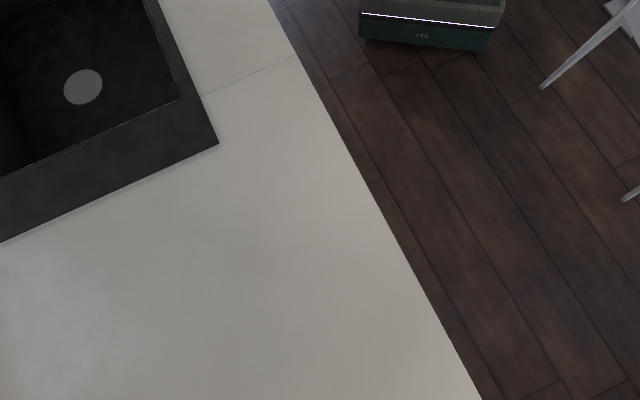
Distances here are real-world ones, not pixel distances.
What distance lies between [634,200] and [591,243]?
223 millimetres

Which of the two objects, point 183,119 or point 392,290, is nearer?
point 392,290

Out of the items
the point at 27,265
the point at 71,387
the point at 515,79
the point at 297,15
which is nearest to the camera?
the point at 71,387

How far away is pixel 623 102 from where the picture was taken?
1.54m

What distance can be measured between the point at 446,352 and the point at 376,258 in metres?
0.14

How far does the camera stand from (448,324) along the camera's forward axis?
1.37m

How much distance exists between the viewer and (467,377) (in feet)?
1.61

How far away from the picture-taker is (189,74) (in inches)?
24.90

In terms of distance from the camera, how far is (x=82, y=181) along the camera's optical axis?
59.4cm

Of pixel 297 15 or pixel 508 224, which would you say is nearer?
pixel 508 224

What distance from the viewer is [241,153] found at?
59.3 cm

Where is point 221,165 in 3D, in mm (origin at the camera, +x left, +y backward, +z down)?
(138, -589, -48)

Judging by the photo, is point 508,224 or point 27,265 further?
point 508,224

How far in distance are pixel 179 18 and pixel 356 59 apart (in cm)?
110.4

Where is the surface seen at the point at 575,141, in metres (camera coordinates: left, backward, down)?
(-0.920, -1.514, -0.211)

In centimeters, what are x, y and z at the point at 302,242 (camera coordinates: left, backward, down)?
(2.3, -55.0, 5.6)

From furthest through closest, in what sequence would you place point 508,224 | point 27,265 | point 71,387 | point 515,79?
point 515,79 → point 508,224 → point 27,265 → point 71,387

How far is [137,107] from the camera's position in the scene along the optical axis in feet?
2.69

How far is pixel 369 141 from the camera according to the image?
156.8cm

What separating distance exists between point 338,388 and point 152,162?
391mm

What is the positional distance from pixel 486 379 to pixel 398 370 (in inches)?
38.87

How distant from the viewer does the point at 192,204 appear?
57.6 cm

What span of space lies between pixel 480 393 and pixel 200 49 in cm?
126.0
